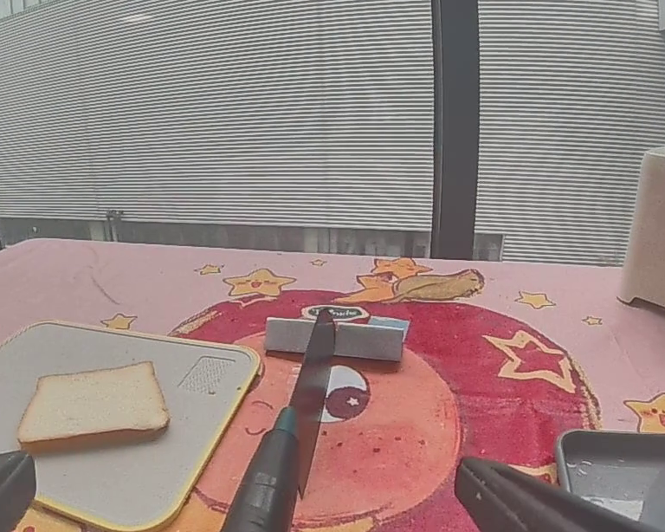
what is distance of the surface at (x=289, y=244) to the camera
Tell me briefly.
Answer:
The distance from the camera to the surface at (x=289, y=244) is 106.8 centimetres.
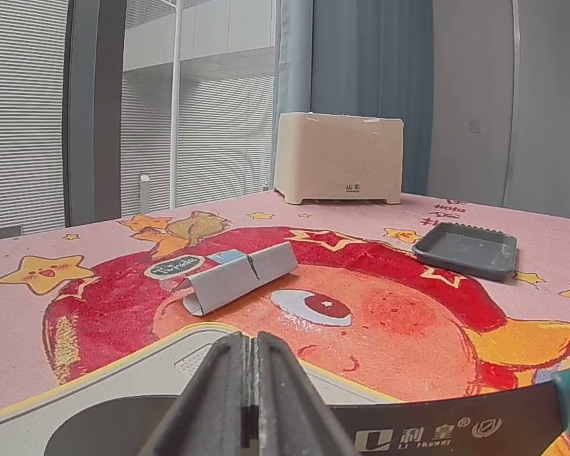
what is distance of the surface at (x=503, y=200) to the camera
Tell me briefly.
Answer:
The distance from the camera to the surface at (x=503, y=200) is 233.5 centimetres.
